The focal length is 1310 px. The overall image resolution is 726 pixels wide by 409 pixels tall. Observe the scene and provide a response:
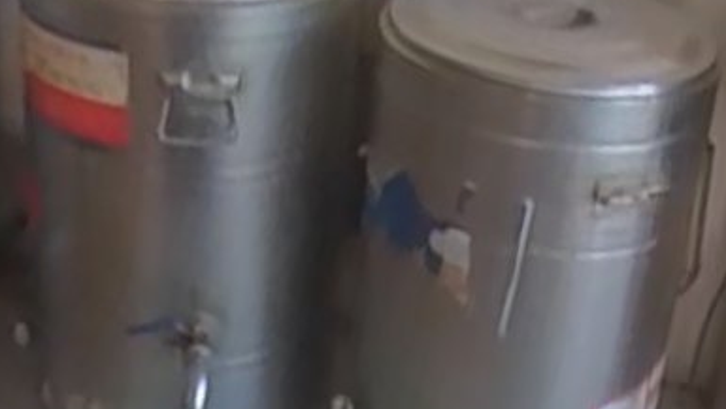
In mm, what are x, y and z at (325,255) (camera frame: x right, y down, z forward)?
(-48, 67, 1765)

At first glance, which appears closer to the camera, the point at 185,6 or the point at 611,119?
the point at 611,119

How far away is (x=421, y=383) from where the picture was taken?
5.555 ft

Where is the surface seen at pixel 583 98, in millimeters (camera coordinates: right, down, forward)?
(251, -120, 1479)

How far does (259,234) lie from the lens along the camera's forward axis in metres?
1.818

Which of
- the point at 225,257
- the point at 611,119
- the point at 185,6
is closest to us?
the point at 611,119

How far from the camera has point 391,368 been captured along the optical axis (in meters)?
1.731

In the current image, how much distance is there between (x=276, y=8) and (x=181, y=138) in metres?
0.199

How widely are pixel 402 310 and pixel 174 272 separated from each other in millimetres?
320

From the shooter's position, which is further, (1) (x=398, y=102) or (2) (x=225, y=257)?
(2) (x=225, y=257)

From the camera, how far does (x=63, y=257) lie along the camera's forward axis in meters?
1.812

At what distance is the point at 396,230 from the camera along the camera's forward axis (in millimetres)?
1651

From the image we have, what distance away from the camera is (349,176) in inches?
66.88

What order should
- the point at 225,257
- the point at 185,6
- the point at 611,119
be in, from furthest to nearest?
the point at 225,257, the point at 185,6, the point at 611,119

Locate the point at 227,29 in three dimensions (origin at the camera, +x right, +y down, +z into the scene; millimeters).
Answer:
(-167, -218, 1650)

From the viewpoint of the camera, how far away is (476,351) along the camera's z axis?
1626 millimetres

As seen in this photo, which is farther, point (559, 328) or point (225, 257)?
point (225, 257)

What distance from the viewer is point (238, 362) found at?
6.042 feet

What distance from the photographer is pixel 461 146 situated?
1.548 meters

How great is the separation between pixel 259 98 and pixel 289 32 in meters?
0.104

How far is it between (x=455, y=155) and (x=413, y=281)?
0.616 feet

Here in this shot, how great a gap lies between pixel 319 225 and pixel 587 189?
1.305 feet

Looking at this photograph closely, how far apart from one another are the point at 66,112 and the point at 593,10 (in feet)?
2.264
